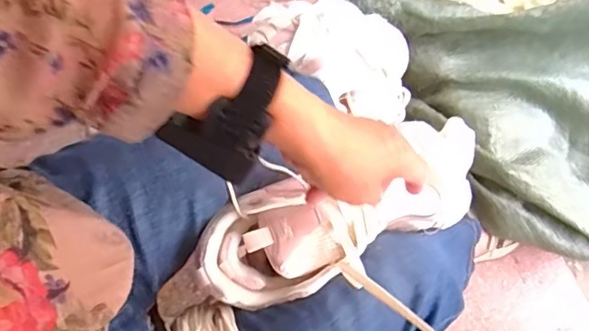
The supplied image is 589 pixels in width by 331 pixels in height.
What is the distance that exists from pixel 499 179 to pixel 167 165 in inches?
20.38

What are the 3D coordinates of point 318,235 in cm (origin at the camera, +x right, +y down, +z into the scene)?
(2.0, 5.9, 43.3)

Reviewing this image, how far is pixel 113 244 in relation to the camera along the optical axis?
1.041 feet

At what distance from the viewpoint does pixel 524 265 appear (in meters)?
0.884

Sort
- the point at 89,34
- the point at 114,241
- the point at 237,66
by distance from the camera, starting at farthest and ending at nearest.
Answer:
the point at 114,241 > the point at 237,66 > the point at 89,34

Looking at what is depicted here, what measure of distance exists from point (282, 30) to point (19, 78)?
0.451 m

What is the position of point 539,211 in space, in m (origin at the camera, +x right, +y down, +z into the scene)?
(0.359, 0.066, 0.753)

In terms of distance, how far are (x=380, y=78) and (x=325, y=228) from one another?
0.763ft

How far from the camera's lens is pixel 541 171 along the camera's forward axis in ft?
2.432

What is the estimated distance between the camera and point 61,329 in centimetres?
26.3

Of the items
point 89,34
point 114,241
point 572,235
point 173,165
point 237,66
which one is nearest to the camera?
point 89,34

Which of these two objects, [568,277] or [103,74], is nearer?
[103,74]

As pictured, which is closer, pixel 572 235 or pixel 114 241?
pixel 114 241

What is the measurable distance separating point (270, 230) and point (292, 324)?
0.079 meters

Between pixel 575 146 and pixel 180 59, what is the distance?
2.371 ft

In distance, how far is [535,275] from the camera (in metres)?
0.880

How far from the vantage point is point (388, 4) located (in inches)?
33.97

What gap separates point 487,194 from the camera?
0.774m

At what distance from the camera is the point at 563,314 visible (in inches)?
34.45

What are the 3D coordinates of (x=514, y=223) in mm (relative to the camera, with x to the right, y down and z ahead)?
(329, 87, 771)

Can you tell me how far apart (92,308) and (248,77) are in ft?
0.502

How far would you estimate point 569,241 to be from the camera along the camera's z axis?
772 mm

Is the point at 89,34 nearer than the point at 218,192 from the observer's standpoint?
Yes
